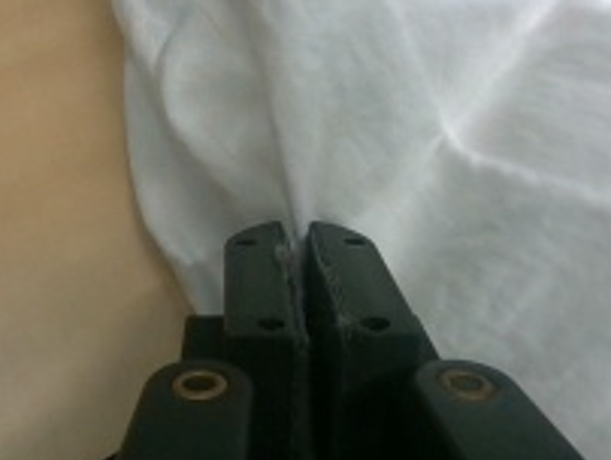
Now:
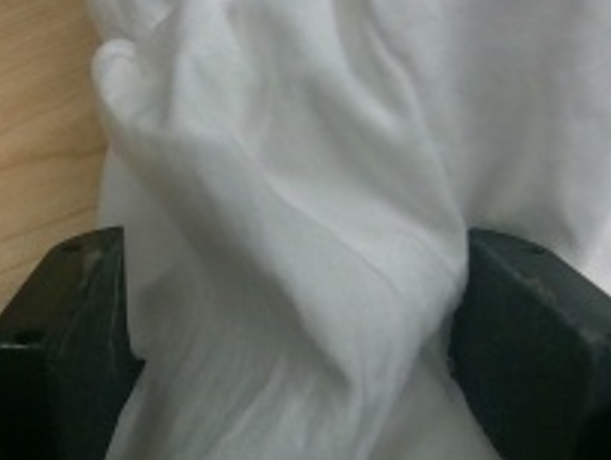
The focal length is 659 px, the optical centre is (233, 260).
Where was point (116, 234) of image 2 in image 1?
on the gripper
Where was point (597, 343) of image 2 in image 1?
on the gripper
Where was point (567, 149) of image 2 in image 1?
out of view
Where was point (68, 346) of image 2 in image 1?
on the gripper
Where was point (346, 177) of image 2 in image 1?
out of view
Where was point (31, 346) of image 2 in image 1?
on the gripper
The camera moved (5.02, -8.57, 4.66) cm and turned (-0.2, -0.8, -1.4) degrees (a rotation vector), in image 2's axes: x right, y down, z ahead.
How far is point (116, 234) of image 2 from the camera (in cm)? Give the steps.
Same point in image 1: it moves with the camera, so can't triangulate
Depth by eye ≈ 9.2 cm
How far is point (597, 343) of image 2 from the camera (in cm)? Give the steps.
Same point in image 1: it moves with the camera, so can't triangulate
Depth by eye ≈ 6.8 cm
